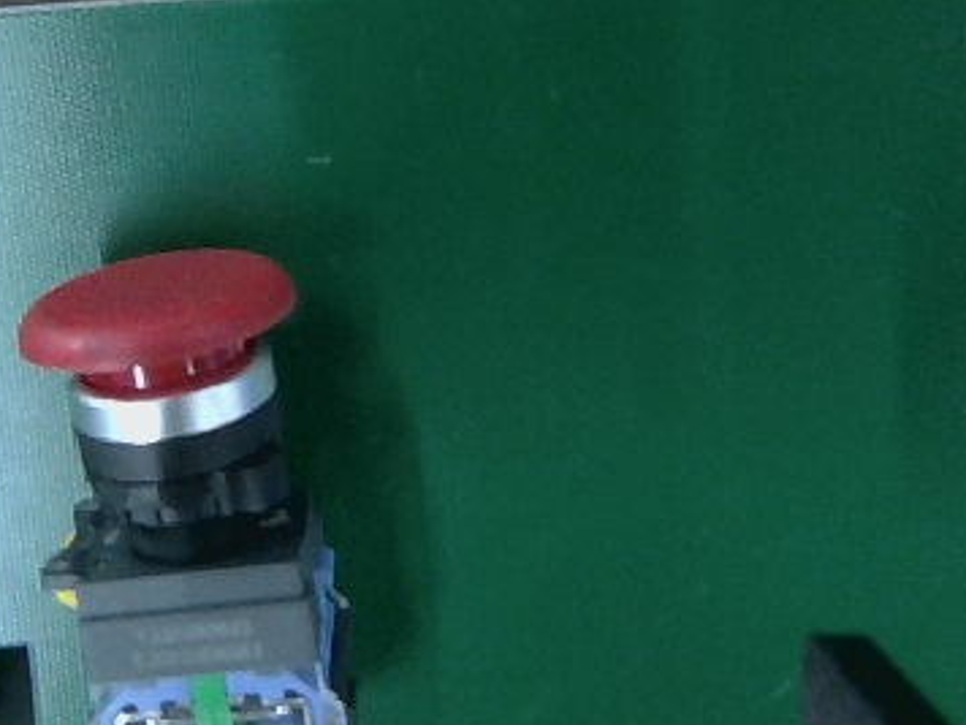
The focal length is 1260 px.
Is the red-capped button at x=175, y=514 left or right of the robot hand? Left.
